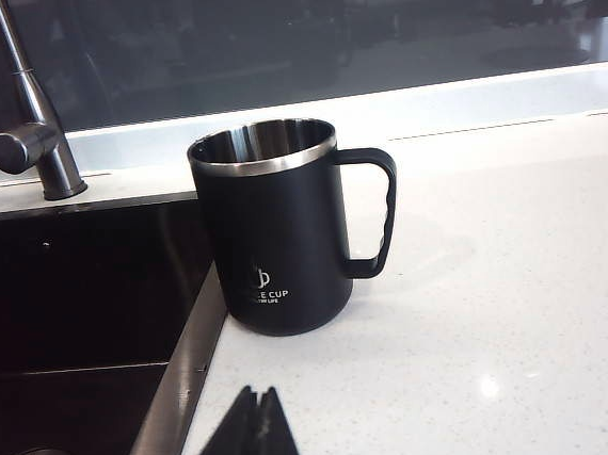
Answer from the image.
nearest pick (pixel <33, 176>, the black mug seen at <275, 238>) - the black mug seen at <275, 238>
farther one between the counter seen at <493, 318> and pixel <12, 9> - pixel <12, 9>
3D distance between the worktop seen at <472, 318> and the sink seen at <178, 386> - 16.7 centimetres
